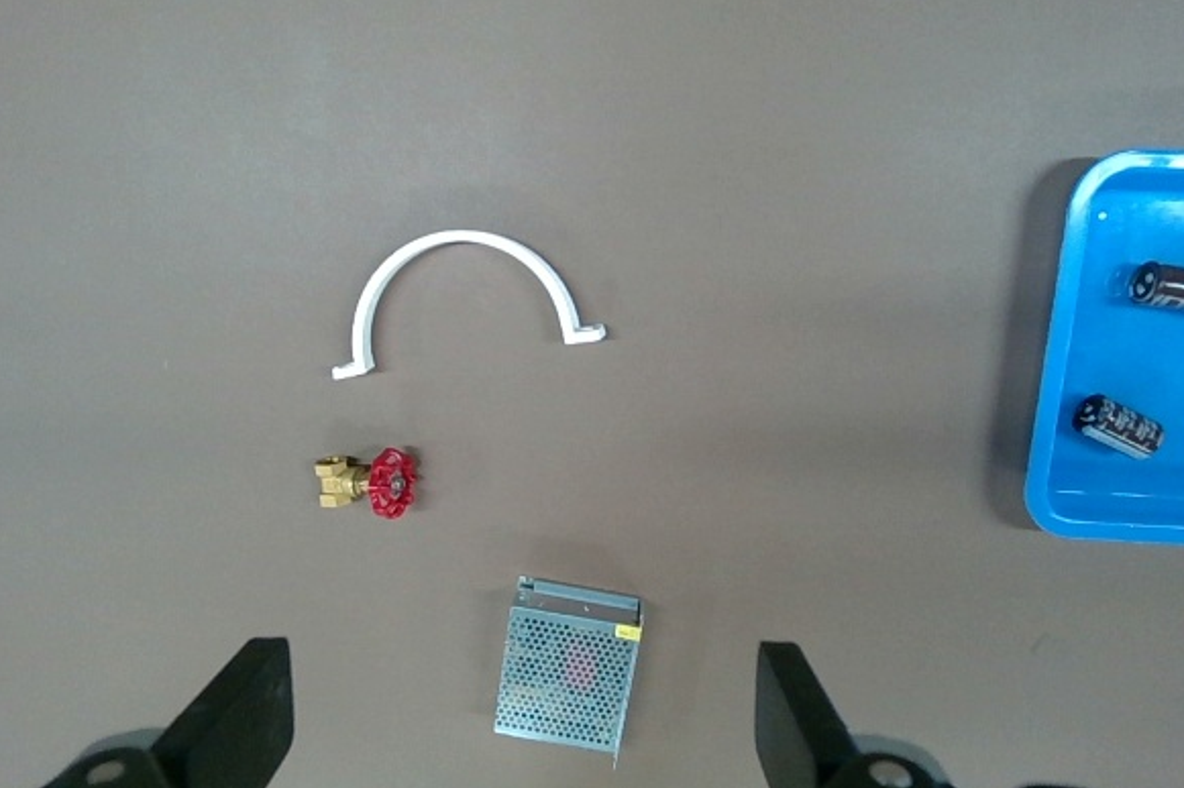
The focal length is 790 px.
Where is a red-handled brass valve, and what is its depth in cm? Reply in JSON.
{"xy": [388, 479], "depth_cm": 57.1}
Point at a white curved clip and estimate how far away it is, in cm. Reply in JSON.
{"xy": [577, 332], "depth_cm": 55.5}
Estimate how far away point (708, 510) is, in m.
0.598
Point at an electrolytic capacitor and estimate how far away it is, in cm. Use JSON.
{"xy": [1103, 420], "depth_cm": 53.5}
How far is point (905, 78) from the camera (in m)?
0.526
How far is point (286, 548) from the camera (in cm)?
63.3
